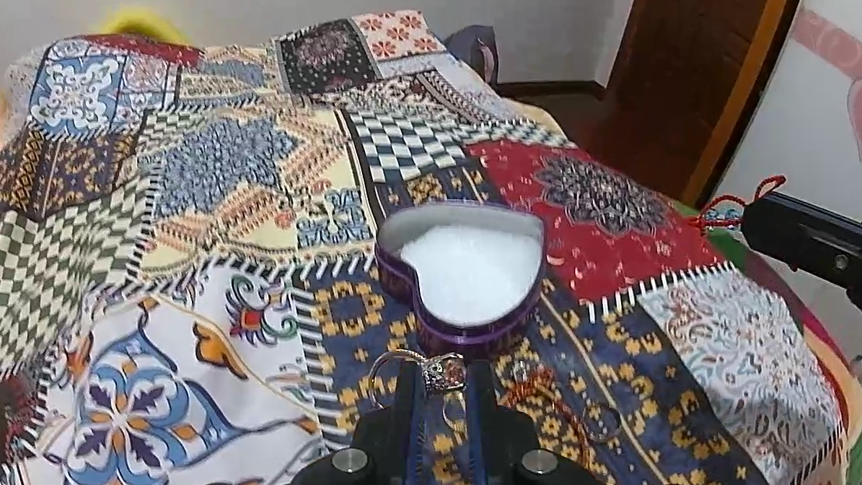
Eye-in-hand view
For my lab report, what is the width of the purple heart-shaped box at pixel (x=483, y=341)?
9.0 centimeters.
